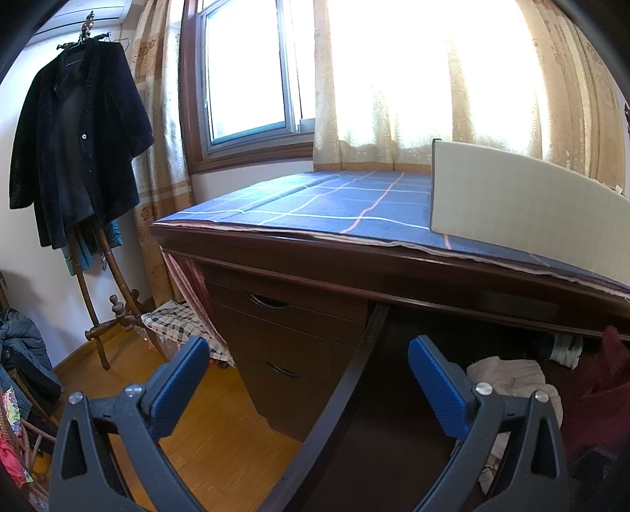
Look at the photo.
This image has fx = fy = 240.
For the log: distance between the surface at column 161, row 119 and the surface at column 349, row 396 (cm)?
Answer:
Around 136.2 centimeters
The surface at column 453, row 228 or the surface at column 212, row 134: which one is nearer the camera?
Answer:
The surface at column 453, row 228
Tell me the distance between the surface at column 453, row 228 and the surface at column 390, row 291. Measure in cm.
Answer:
Around 8.3 centimeters
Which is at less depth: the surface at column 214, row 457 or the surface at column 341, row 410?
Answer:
The surface at column 341, row 410
